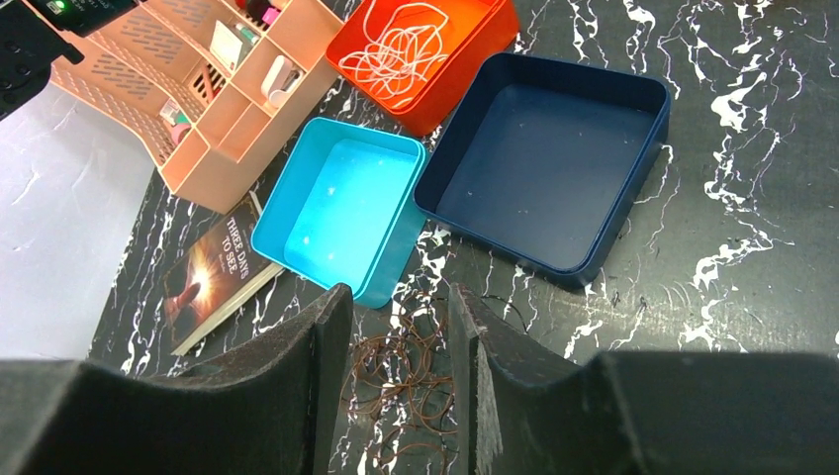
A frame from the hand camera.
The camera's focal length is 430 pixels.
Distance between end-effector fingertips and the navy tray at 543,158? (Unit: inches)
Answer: 13.2 in.
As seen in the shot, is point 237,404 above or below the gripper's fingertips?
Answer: Below.
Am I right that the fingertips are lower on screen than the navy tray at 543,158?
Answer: Yes.
